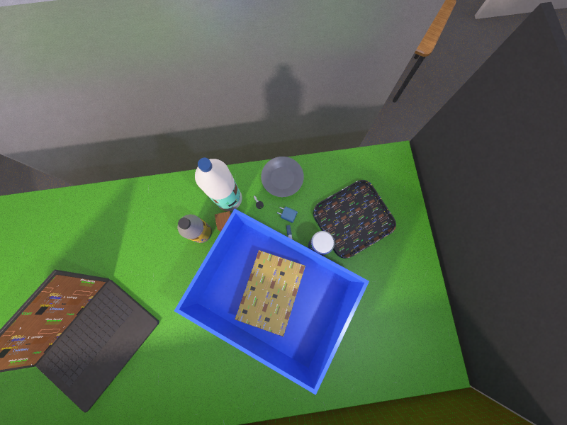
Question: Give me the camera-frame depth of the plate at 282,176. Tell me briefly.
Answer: The camera is 99.3 centimetres from the plate at 282,176.

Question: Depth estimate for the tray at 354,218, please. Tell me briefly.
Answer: That's 96.5 centimetres.

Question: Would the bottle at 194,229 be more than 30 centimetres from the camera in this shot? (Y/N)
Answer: Y

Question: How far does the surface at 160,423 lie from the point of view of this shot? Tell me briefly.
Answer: Depth: 84.5 centimetres.

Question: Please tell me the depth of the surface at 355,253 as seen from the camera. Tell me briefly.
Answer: Somewhere near 91.9 centimetres.

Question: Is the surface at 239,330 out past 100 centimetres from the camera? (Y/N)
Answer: N

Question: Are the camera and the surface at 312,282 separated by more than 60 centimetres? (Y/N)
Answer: Y

